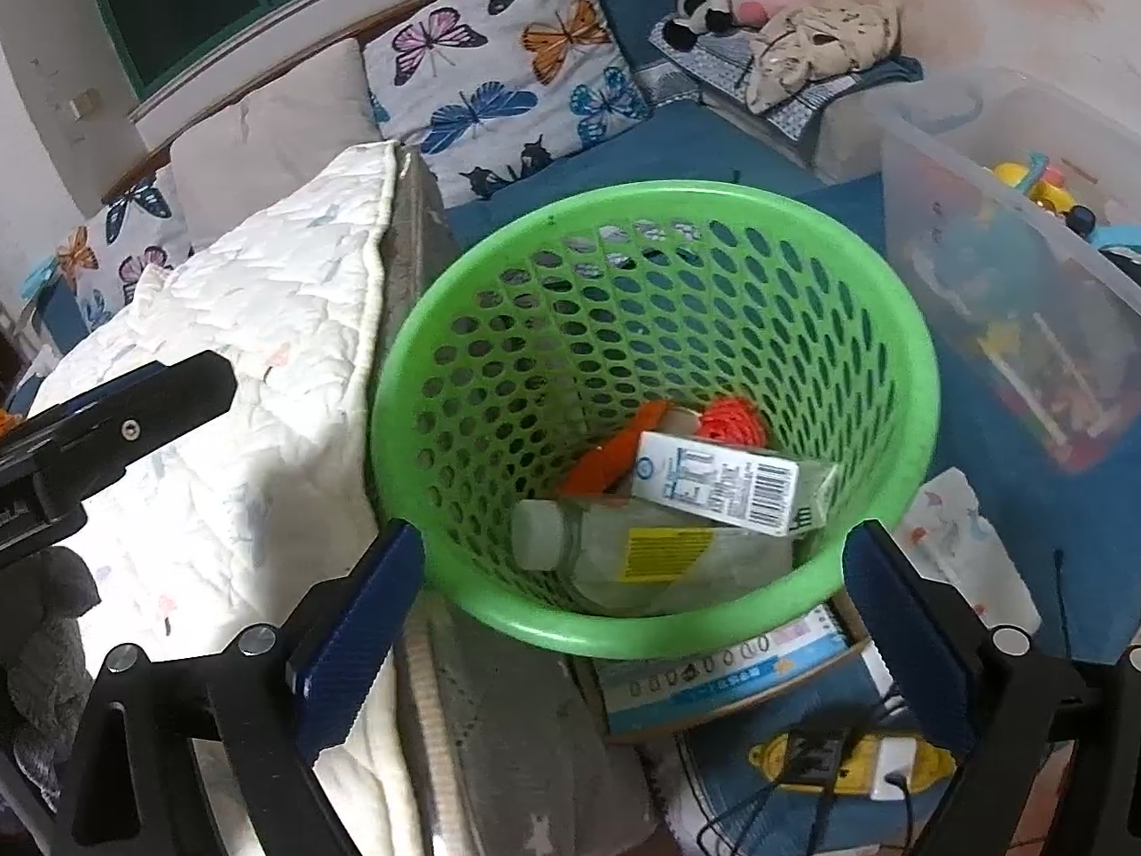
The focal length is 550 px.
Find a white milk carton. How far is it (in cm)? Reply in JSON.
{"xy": [718, 479], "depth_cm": 29.8}
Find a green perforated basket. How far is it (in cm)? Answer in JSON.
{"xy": [655, 368], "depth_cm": 42.9}
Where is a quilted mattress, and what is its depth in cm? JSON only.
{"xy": [256, 368], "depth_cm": 31.6}
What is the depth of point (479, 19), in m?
0.968
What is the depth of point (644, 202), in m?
0.331
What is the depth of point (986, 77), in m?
0.544
